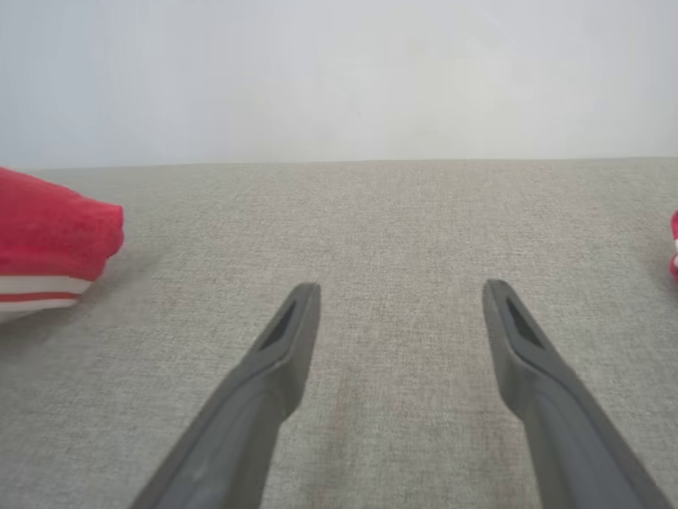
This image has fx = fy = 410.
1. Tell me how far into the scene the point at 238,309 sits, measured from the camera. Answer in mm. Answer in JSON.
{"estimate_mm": 201}
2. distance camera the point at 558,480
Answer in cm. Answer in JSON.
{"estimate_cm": 6.0}
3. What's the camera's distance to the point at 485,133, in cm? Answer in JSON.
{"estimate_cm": 46.0}
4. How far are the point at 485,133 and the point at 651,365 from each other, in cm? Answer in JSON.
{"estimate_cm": 37.2}
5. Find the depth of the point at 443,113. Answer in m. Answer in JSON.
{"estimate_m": 0.460}
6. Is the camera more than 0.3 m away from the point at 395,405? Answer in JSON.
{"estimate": false}
